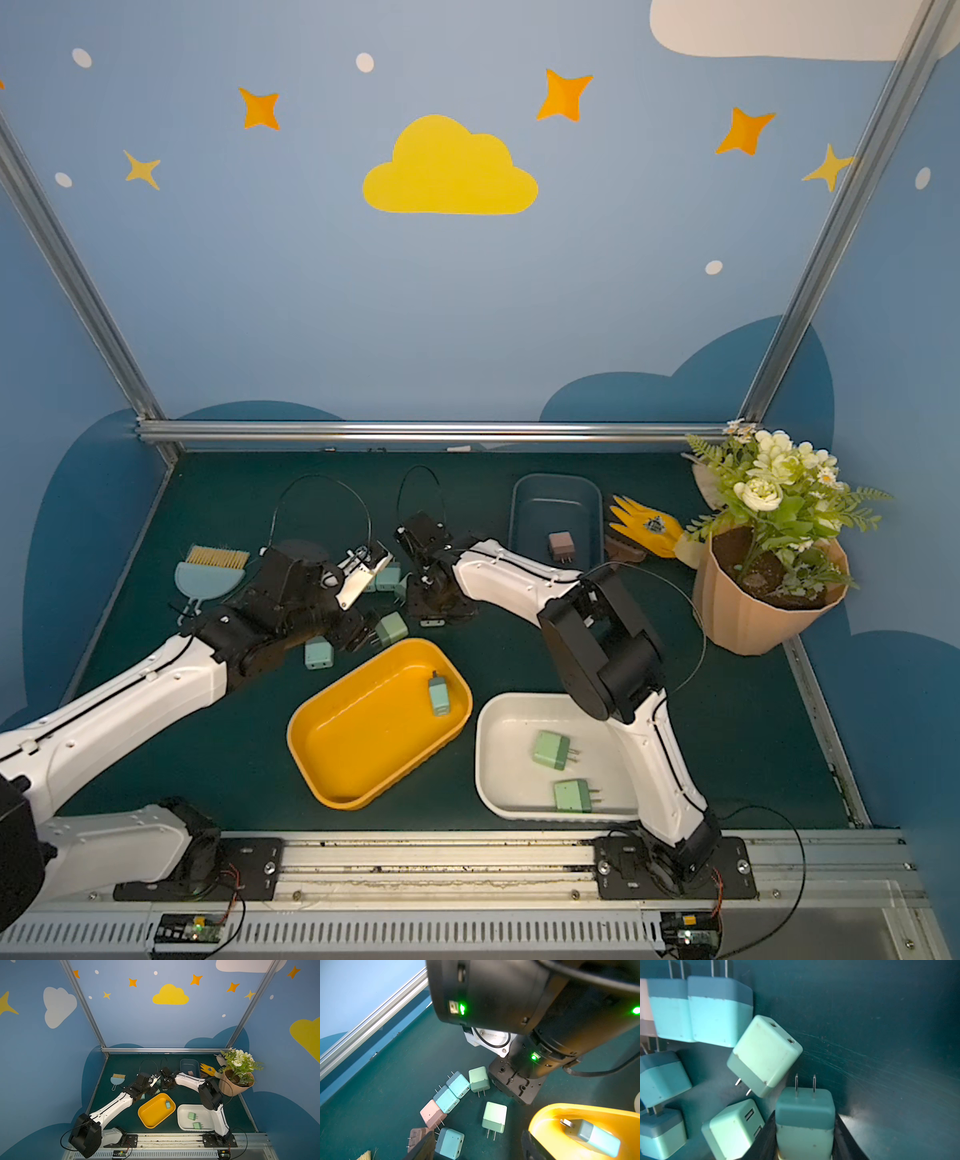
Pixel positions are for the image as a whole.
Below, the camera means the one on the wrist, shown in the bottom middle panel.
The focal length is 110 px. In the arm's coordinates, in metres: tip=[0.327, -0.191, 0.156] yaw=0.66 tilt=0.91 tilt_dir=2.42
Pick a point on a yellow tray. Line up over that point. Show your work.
Yellow tray: at (550, 1134)
Spot straight below the gripper: (493, 1124)
Error right in the picture ≈ 0.093 m
Error up in the picture ≈ -0.015 m
Picture right, in the arm's axes = (cos(yaw), sin(yaw)) = (cos(0.66), sin(0.66)) = (0.790, 0.613)
Picture up, in the arm's axes = (-sin(yaw), cos(yaw)) = (-0.613, 0.790)
Move = error right × picture right + error up × picture up = 0.093 × (0.790, 0.613) + (-0.015) × (-0.613, 0.790) = (0.083, 0.045) m
Goal = tip + move = (0.327, -0.191) + (0.083, 0.045) = (0.410, -0.146) m
Length of the move = √(0.083² + 0.045²) = 0.094 m
Lined up to begin with (within 0.02 m)? 0.094 ≥ 0.02, so no
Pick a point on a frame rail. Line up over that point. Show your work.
Frame rail: at (372, 1024)
Spot straight below the gripper: (493, 1124)
Error right in the picture ≈ -0.333 m
Error up in the picture ≈ 0.246 m
Picture right, in the arm's axes = (cos(yaw), sin(yaw)) = (cos(0.66), sin(0.66)) = (0.790, 0.613)
Picture up, in the arm's axes = (-sin(yaw), cos(yaw)) = (-0.613, 0.790)
Move = error right × picture right + error up × picture up = -0.333 × (0.790, 0.613) + 0.246 × (-0.613, 0.790) = (-0.414, -0.010) m
Goal = tip + move = (0.327, -0.191) + (-0.414, -0.010) = (-0.087, -0.201) m
Length of the move = √((-0.414)² + (-0.010)²) = 0.414 m
Lined up to begin with (within 0.02 m)? 0.414 ≥ 0.02, so no
